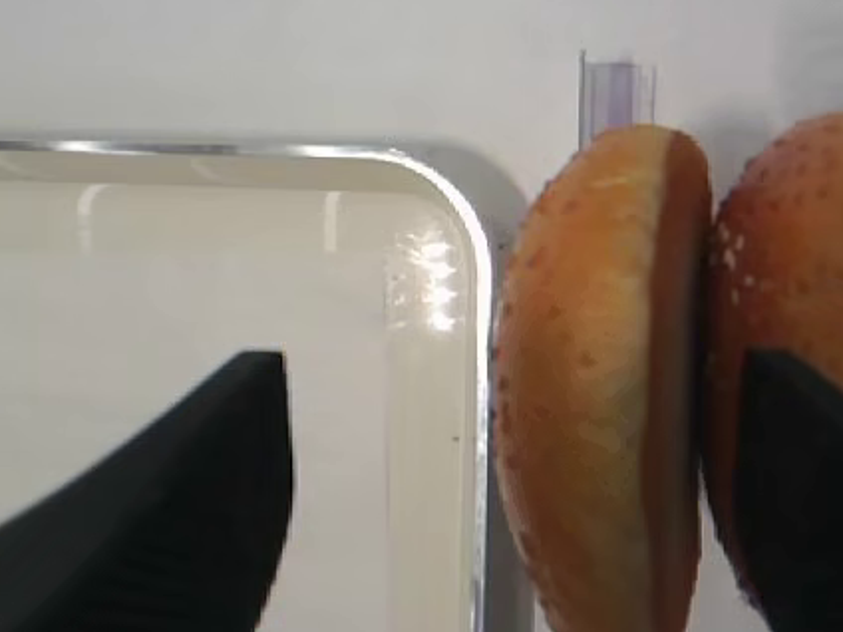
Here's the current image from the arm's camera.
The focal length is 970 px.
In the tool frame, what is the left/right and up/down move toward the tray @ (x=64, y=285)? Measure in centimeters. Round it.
12 centimeters to the left and 5 centimeters down
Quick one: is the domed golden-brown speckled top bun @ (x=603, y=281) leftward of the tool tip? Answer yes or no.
no
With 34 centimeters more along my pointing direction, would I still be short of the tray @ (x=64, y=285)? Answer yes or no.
no
